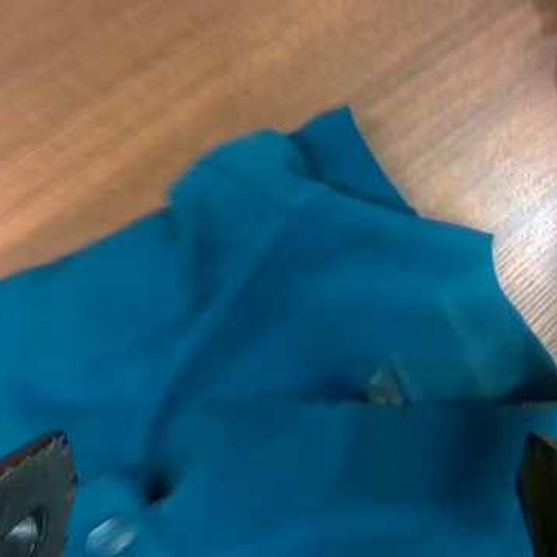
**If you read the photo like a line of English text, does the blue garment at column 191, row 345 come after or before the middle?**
before

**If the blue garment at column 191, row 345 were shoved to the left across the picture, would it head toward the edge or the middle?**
the edge

